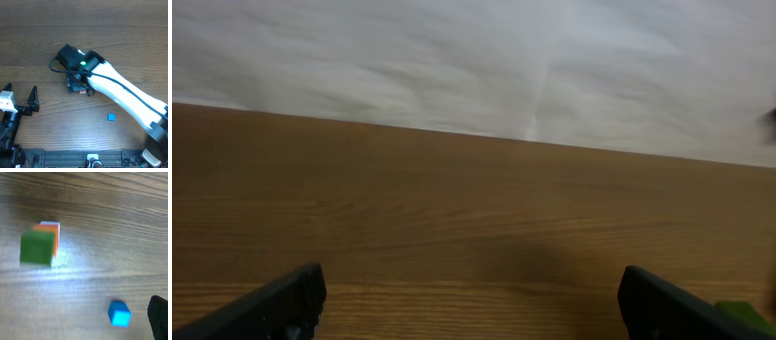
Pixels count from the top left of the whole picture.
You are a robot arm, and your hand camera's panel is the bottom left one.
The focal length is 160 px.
Prompt: Compute the lateral displacement of the green cube @ 35,249 from the center of the fingertips.
Response: left 1.2 inches

Prompt: How far forward along the tool axis does the green cube @ 35,249 sit relative to the gripper's fingertips?
Response: approx. 1.6 inches

Prompt: how far from the blue cube @ 119,313 are the gripper tips right now
Response: approx. 6.8 inches

